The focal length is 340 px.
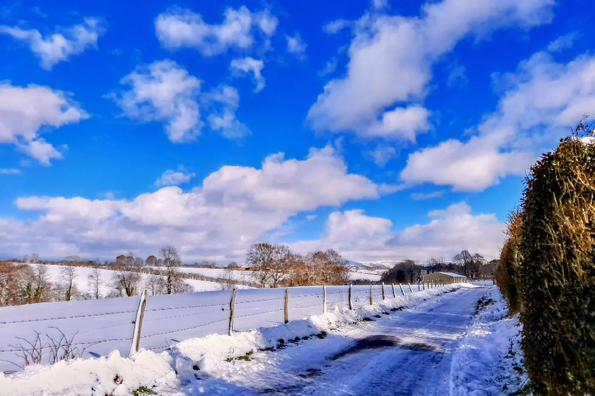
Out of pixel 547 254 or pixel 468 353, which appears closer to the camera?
pixel 547 254

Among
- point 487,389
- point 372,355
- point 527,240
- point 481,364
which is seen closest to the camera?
point 527,240

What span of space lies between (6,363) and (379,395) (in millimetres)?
12681

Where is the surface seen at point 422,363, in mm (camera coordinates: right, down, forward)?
(3198, 4253, 8836)

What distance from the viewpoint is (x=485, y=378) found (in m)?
6.76

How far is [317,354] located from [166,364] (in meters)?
4.25

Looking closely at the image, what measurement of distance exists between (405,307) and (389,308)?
2.68 m

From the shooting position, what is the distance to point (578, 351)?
381cm

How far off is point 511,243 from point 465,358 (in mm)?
8781

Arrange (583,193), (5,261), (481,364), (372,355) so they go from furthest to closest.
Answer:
(5,261)
(372,355)
(481,364)
(583,193)

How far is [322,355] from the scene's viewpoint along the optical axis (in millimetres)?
9547

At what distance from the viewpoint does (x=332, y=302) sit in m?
24.6

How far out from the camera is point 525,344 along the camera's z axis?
16.0 feet

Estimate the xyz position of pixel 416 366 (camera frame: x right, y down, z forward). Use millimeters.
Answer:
(2944, 4183, 8539)

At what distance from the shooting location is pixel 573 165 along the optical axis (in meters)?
4.15

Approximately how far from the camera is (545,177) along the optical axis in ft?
14.6

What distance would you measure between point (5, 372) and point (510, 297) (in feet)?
58.7

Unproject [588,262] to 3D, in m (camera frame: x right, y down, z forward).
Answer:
(3.23, 0.72, 3.83)

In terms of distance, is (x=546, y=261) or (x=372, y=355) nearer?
(x=546, y=261)

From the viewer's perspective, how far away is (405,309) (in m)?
23.0

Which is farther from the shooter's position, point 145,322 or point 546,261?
point 145,322

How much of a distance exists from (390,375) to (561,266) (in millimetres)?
4946

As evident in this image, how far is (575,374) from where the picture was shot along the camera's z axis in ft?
12.7
